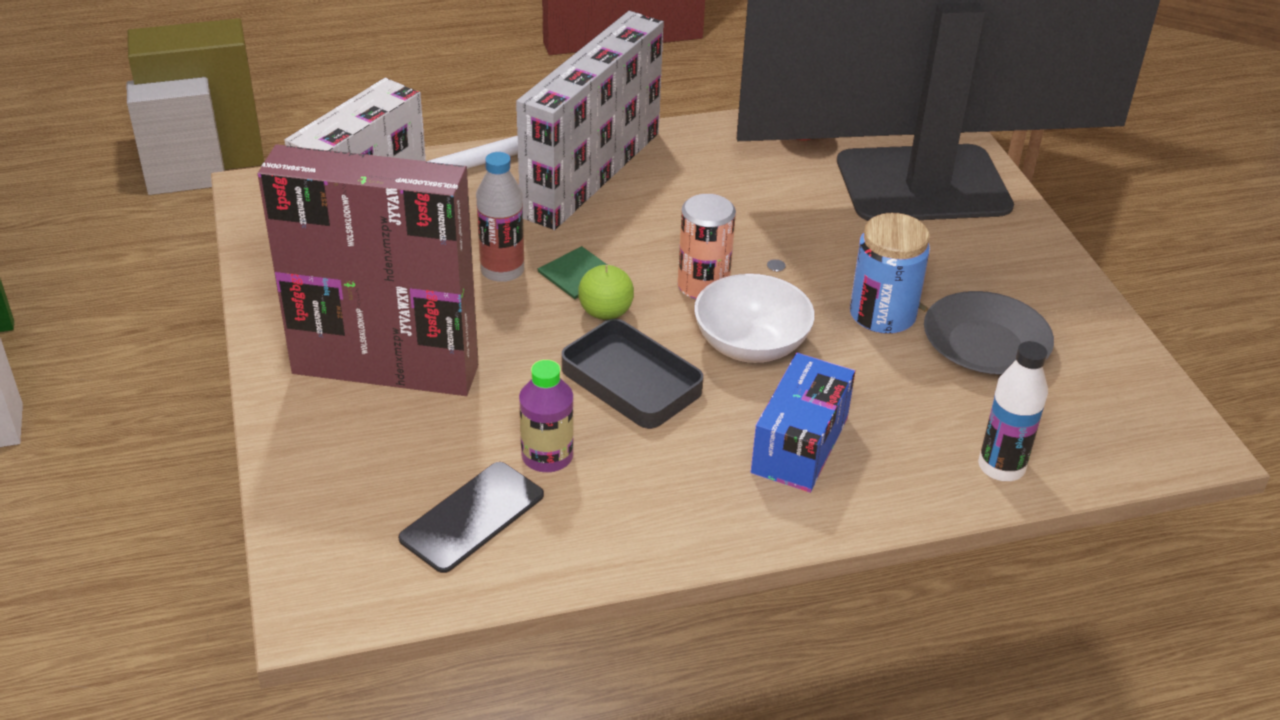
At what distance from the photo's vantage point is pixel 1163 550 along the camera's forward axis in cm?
275.3

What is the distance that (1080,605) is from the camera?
2.65m

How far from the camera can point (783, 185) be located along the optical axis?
6.701 ft

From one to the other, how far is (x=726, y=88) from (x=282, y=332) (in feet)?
7.83

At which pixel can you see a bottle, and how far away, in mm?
(546, 419), 1560 mm

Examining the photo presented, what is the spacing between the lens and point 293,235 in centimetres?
158.4

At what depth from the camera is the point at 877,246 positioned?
5.675 feet

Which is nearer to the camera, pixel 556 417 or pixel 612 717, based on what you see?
pixel 556 417

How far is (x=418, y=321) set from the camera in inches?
64.42

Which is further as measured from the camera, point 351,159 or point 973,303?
point 973,303

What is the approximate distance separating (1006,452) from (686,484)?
0.35 metres

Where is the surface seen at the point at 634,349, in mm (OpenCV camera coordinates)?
(-7, -13, 1767)

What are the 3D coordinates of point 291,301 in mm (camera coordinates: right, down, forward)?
(-389, -65, 1647)

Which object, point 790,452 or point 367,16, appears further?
point 367,16

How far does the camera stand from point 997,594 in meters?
2.66

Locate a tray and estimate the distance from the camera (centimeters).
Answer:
[632, 373], 173.5 centimeters

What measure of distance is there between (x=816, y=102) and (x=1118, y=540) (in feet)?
4.14

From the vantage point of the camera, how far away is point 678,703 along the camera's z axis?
8.087 feet

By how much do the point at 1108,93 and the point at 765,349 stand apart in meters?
0.66
